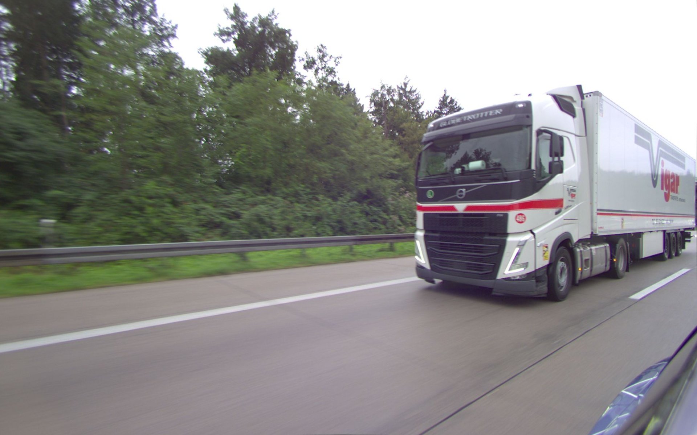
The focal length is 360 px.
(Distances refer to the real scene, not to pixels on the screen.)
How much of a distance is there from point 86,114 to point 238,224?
716 cm

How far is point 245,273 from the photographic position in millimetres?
8884

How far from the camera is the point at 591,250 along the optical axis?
24.3 feet

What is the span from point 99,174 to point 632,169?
685 inches

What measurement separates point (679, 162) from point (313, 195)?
49.7 ft

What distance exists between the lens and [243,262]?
9611 millimetres

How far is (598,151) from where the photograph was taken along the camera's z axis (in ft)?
24.6

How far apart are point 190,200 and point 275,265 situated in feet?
20.2

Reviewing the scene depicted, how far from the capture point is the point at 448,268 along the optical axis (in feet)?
22.6

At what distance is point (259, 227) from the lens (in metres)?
13.7

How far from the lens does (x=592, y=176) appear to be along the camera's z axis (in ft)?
24.8

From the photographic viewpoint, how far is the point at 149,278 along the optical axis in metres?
7.81

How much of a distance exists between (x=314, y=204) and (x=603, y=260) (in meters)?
12.7

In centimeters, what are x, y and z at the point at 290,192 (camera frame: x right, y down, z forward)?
(-269, -103, 1833)

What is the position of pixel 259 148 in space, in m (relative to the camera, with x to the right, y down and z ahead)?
(-4.19, -3.12, 17.82)

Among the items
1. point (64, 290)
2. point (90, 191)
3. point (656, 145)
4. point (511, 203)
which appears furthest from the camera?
point (90, 191)

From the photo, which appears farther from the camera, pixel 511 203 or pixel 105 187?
pixel 105 187

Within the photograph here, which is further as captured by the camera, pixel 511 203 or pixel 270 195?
pixel 270 195

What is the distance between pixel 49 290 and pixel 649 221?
47.3ft

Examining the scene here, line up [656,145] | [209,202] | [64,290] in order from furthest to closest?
[209,202] → [656,145] → [64,290]

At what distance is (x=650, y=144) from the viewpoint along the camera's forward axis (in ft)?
33.2

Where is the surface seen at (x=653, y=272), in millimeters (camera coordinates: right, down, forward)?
(8127, 1492, 9450)

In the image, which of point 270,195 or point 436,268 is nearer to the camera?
point 436,268
